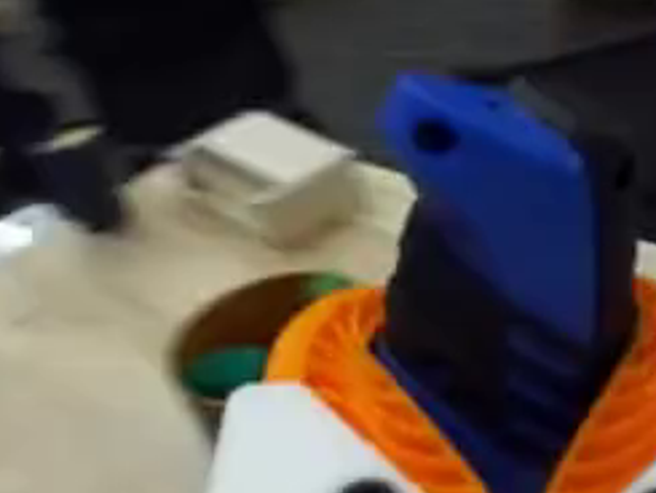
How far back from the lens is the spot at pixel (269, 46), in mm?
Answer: Looks like 2027 mm.
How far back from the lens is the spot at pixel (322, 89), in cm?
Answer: 315.1 cm or so.
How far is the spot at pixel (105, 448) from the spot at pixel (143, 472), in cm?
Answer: About 5.1 cm, straight-line.
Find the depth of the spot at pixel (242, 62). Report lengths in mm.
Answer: About 2007 mm.
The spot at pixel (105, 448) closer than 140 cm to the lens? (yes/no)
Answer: Yes
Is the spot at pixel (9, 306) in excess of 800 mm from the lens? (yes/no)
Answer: Yes
